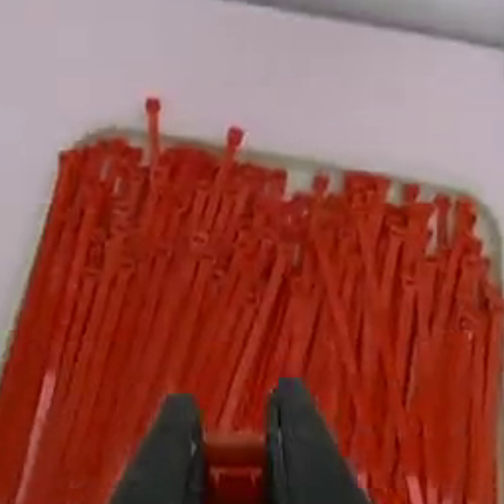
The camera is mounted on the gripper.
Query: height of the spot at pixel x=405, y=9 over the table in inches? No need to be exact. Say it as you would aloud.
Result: zero inches
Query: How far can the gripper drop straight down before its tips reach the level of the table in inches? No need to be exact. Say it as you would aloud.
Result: twelve inches
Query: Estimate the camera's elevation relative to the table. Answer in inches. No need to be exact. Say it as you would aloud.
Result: sixteen inches
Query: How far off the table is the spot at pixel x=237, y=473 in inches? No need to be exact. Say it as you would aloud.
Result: twelve inches
